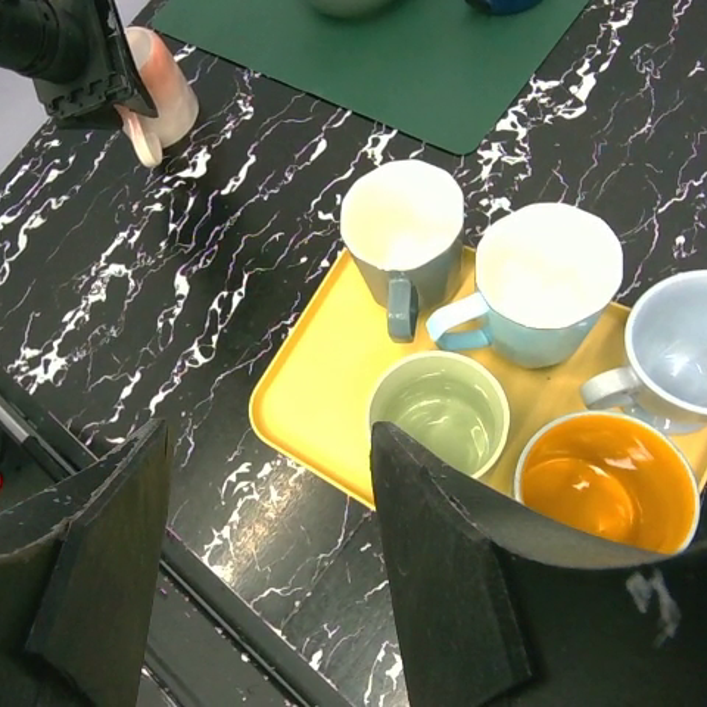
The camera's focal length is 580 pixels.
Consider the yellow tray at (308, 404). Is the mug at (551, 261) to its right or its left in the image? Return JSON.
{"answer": "right"}

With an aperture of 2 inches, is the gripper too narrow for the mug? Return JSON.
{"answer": true}

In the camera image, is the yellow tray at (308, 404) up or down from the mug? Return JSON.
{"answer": "down"}

